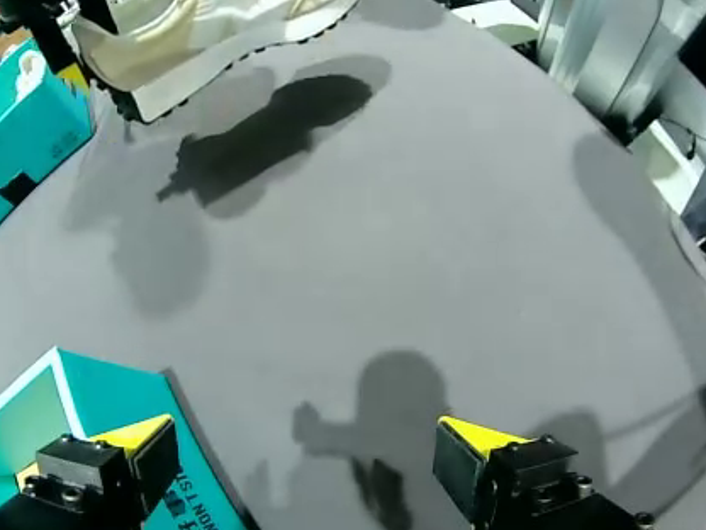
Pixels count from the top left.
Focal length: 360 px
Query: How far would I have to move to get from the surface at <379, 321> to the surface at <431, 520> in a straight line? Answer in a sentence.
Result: Measured in 3D, the distance from the surface at <379, 321> to the surface at <431, 520> is 18.0 centimetres.
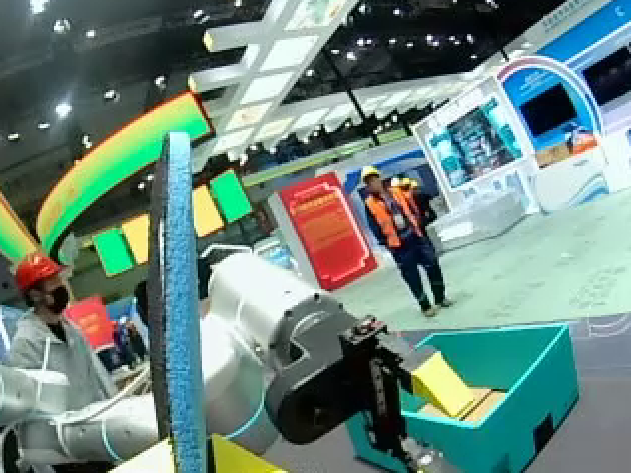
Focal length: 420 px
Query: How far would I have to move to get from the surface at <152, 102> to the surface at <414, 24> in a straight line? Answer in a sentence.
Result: Measured in 3D, the distance from the surface at <152, 102> to the surface at <414, 24> is 626.0 centimetres.
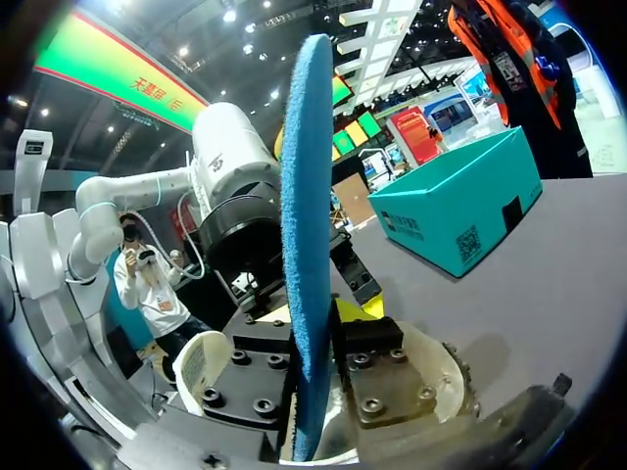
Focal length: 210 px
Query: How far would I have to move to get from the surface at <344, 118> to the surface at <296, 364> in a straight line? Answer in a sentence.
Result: Measured in 3D, the distance from the surface at <344, 118> to the surface at <296, 364> is 833.7 centimetres.
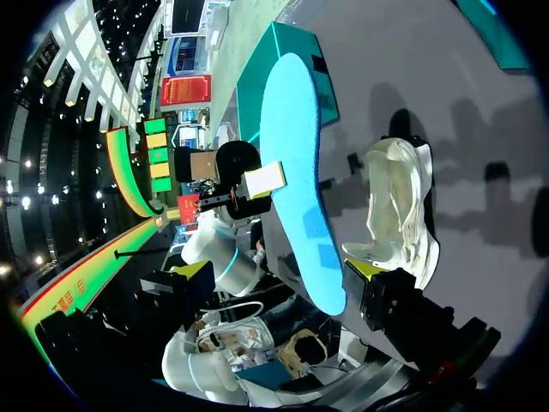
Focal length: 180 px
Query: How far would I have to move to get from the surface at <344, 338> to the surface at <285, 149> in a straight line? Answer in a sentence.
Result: Measured in 3D, the distance from the surface at <344, 338> to the surface at <285, 149> is 107.1 centimetres.
